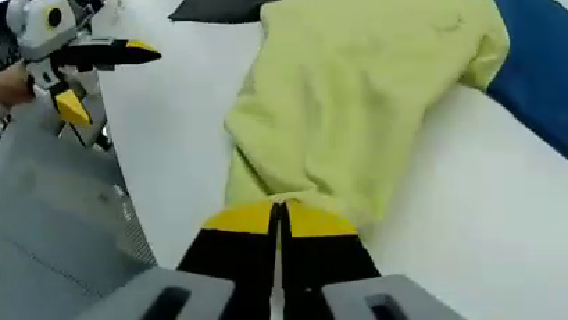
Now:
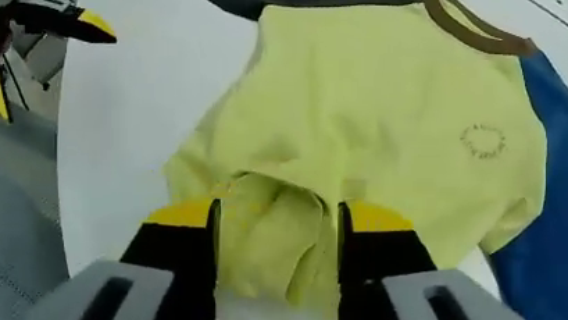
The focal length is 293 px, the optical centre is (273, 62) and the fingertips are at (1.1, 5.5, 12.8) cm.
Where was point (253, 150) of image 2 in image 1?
[284, 85]
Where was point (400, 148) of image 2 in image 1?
[386, 44]
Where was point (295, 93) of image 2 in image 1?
[301, 42]
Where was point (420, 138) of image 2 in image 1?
[400, 36]
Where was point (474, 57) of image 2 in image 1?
out of view
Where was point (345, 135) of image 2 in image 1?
[346, 54]
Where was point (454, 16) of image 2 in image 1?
out of view
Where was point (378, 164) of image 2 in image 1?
[375, 60]
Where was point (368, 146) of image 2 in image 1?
[364, 53]
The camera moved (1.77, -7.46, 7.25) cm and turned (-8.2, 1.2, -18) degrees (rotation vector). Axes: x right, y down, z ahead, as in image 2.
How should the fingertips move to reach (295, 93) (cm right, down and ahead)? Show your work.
Same point in image 1: (301, 42)
Lens distortion: small
Without the rotation = (301, 42) rotated by (8.2, -1.2, 18) degrees = (307, 9)
Parallax in y = 9 - 93 = -84 px
Pixels from centre = 9 - 62 = -53 px
Depth = (focal length × move down - pixels from centre × move ahead) / parallax = (293 × (-7.46) - (-53) × 7.25) / (-84) = (-2185.78 - (-384.25)) / (-84) = -1801.53 / (-84) = 21.4 cm
Right of the camera = (x - centre x) × depth / focal length = (295 - 273) × 21.4 / 293 = 1.6 cm
Down from the camera = (y - centre y) × depth / focal length = (93 - 62) × 21.4 / 293 = 2.3 cm
From the fingertips = (right, down, depth) - fingertips = (1.6, 2.3, 21.4) - (1.1, 5.5, 12.8) = (0.5, -3.2, 8.6) cm
Would the fingertips close on that exact spot? no
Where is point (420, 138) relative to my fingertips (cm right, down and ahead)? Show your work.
Same point in image 1: (400, 36)
Lens distortion: too large to triangulate
Estimated depth ≈ 17.3 cm
Right of the camera ≈ 9.8 cm
Down from the camera ≈ 5.0 cm
From the fingertips = (right, down, depth) - fingertips = (9.8, 5.0, 17.3) - (1.1, 5.5, 12.8) = (8.7, -0.5, 4.5) cm
Would the fingertips close on that exact spot? no
